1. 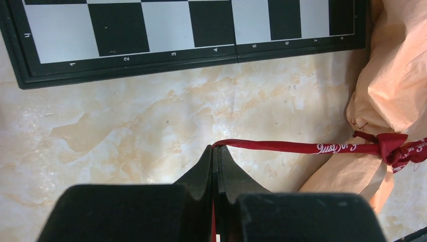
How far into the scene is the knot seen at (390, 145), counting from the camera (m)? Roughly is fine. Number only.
0.22
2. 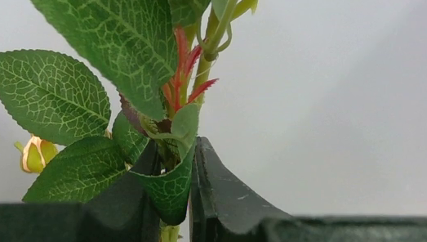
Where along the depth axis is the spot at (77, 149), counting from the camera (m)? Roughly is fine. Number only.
0.12
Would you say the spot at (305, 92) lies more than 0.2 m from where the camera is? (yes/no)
yes
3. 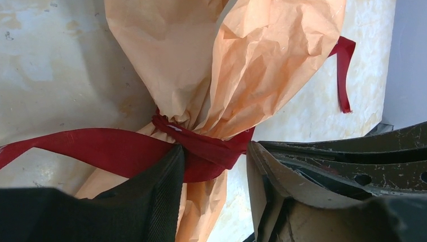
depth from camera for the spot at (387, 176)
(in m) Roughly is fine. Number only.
0.15
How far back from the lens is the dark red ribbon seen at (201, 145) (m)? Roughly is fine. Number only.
0.15
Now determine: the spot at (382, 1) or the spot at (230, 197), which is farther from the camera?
spot at (382, 1)
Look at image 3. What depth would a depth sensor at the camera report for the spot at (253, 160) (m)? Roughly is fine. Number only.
0.12
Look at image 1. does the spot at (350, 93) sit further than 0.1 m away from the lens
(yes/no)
yes
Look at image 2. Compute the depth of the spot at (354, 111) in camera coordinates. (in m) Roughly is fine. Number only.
0.56
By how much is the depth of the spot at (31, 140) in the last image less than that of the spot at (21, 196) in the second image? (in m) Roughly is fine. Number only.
0.31
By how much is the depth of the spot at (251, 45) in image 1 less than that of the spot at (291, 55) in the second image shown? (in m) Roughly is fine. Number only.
0.29
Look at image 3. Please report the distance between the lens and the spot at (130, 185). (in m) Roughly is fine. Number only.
0.09
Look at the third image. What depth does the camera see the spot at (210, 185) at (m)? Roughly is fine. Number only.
0.16
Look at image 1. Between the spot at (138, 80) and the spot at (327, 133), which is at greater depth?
spot at (327, 133)
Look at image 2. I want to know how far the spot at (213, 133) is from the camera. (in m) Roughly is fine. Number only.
0.50
